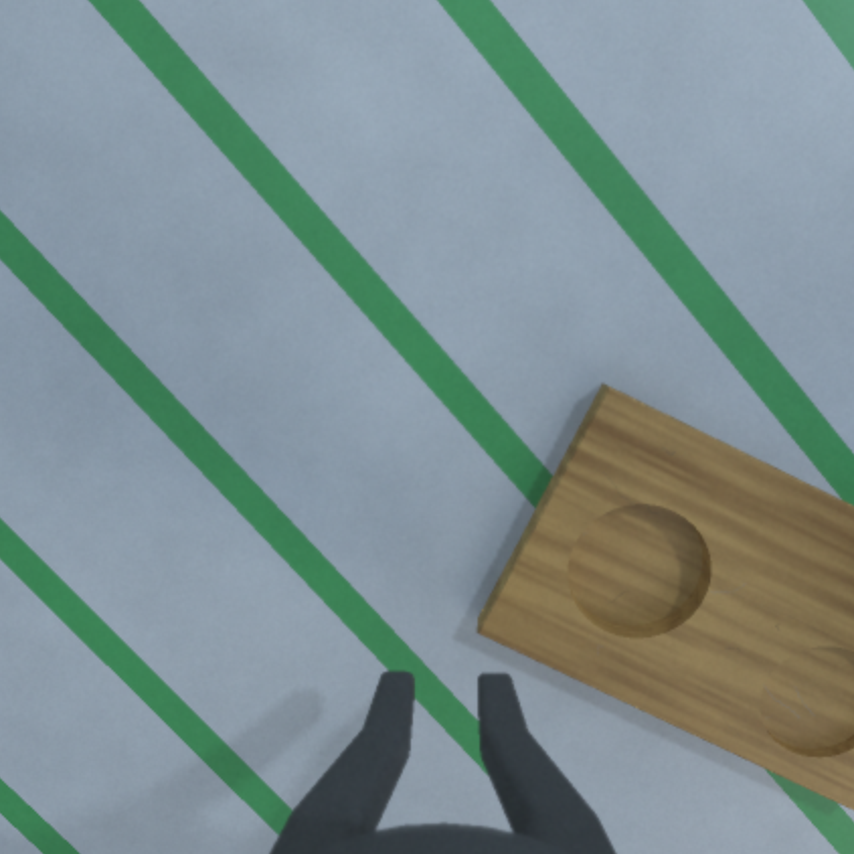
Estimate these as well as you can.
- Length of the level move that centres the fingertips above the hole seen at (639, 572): 0.050 metres
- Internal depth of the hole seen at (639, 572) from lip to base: 0.008 metres
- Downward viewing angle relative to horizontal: 79 deg
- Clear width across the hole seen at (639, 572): 0.035 metres
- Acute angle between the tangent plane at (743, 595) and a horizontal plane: 0 deg
